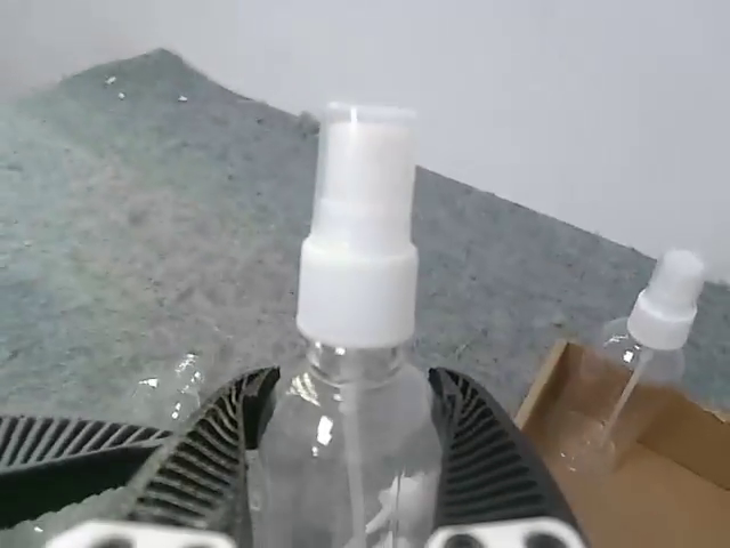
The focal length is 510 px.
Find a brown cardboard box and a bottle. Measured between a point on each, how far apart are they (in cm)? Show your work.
Brown cardboard box: pixel (665, 499), depth ~ 32.4 cm
Bottle: pixel (617, 391), depth ~ 32.9 cm
Gap across the image ~ 7.3 cm
Depth gap = 32.9 - 32.4 = 0.5 cm
Total distance = sqrt(gap across the image**2 + depth gap**2) = sqrt(7.3**2 + 0.5**2) = 7.3 cm
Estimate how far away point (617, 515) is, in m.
0.314
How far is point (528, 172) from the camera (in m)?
0.550
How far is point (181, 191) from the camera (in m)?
0.496
